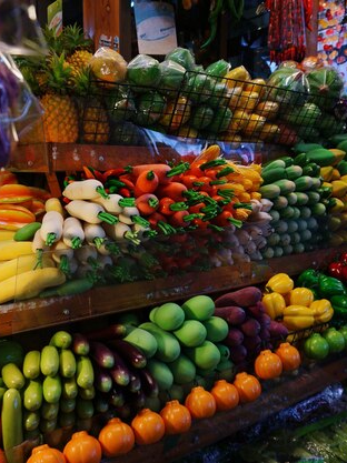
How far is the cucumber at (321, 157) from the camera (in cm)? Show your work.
Endpoints: (307, 158), (335, 155)
Actual span ~ 14.2 cm
Span in pixels = sqrt((335 - 307)**2 + (158 - 155)**2) = 28 px
Focal length ~ 480 px
Depth = focal length * actual span / span in pixels = 480 * 14.2 / 28 = 243.4 cm
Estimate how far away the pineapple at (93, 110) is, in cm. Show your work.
Endpoints: (86, 66), (94, 144)
Actual span ~ 27.8 cm
Span in pixels = sqrt((94 - 86)**2 + (144 - 66)**2) = 78 px
Depth = focal length * actual span / span in pixels = 480 * 27.8 / 78 = 171.1 cm
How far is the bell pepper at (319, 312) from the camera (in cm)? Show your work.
Endpoints: (317, 299), (327, 322)
Actual span ~ 10.7 cm
Span in pixels = sqrt((327 - 317)**2 + (322 - 299)**2) = 25 px
Depth = focal length * actual span / span in pixels = 480 * 10.7 / 25 = 205.4 cm
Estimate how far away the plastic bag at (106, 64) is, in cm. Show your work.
Endpoints: (89, 64), (127, 64)
Actual span ~ 13.2 cm
Span in pixels = 127 - 89 = 38 px
Depth = focal length * actual span / span in pixels = 480 * 13.2 / 38 = 166.7 cm
